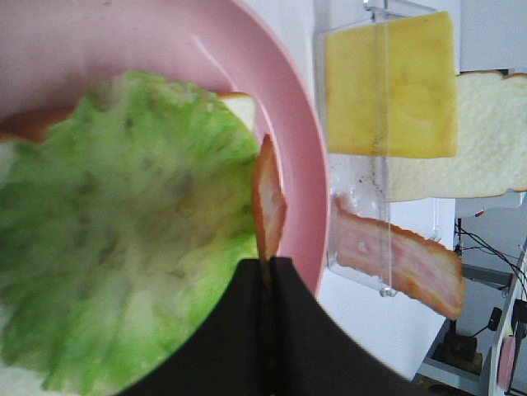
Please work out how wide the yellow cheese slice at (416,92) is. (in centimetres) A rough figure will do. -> 8 centimetres.
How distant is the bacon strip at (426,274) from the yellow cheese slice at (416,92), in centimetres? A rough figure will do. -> 11 centimetres.
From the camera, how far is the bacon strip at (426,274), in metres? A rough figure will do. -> 0.25 metres.
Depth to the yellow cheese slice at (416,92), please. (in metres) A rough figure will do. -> 0.24 metres.
